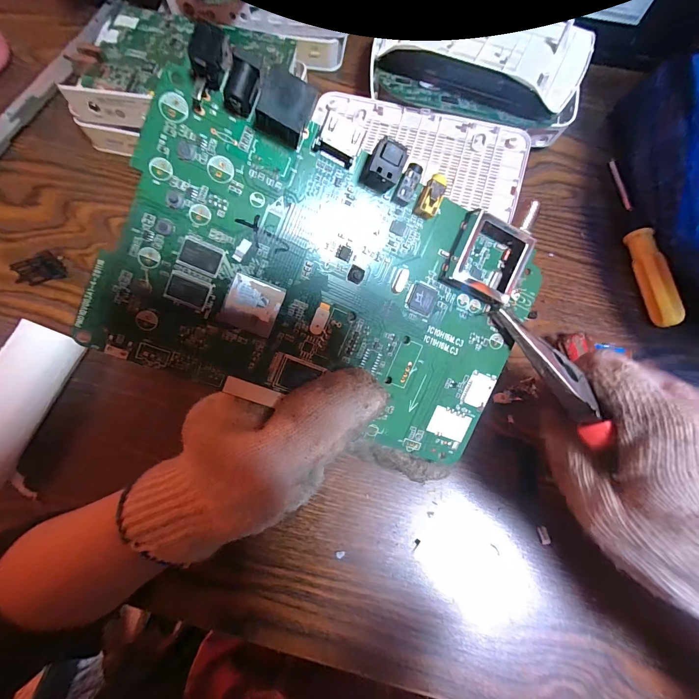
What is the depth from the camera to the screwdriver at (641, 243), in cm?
28.5
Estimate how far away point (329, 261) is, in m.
0.128
